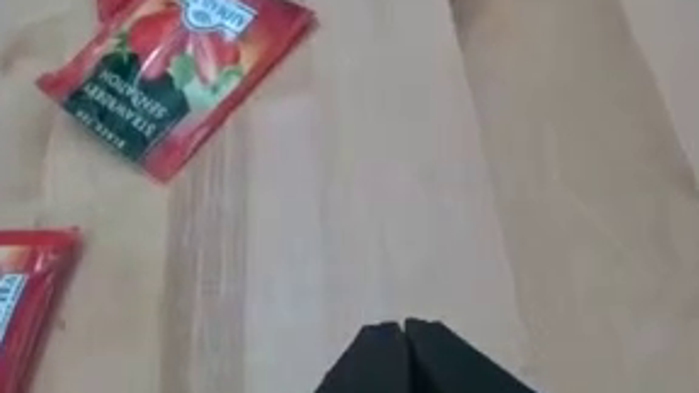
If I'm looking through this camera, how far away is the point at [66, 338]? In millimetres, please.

Approximately 217 millimetres.

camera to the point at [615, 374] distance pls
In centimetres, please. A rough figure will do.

Roughly 17 centimetres from the viewpoint.

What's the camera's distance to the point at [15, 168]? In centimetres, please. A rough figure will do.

It's 26 centimetres away.

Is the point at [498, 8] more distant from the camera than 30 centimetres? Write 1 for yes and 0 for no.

0

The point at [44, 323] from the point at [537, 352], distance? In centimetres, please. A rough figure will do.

It's about 14 centimetres.

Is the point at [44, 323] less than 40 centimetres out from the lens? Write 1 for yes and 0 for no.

1

